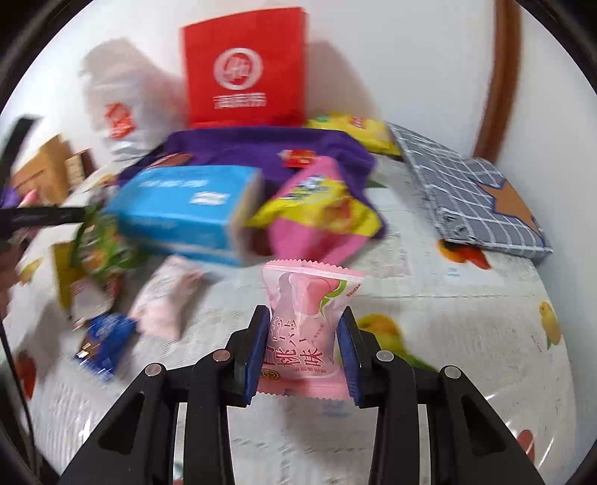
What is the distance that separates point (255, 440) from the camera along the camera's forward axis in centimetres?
10.1

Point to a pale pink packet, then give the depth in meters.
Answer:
(168, 299), 0.147 meters

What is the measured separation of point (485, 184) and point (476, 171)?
1.84 inches

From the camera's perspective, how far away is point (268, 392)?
95mm

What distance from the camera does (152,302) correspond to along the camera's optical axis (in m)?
0.147

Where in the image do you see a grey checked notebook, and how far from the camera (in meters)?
(474,190), 0.299 meters

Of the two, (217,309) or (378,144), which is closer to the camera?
(217,309)

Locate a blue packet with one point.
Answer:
(105,343)

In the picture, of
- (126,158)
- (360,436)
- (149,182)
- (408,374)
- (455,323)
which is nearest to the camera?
(408,374)

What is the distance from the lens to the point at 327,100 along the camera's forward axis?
1.403ft

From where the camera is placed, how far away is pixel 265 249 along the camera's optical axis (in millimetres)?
211

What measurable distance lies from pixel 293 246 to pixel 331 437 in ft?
0.450

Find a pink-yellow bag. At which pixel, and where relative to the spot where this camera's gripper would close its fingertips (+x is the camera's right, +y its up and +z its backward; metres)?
(317, 213), offset (0.009, 0.066, -0.036)

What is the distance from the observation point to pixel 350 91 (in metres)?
0.407

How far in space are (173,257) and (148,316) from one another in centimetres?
6.4

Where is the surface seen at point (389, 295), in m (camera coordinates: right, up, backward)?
(0.072, -0.034, -0.181)

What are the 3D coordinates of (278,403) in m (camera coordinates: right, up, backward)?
(-0.015, -0.091, -0.118)

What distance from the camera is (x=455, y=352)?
0.142 m

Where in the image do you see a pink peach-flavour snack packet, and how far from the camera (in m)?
[306, 321], 0.100 m

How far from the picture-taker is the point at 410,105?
1.324 feet

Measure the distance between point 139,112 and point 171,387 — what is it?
496 millimetres

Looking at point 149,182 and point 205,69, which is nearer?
point 149,182
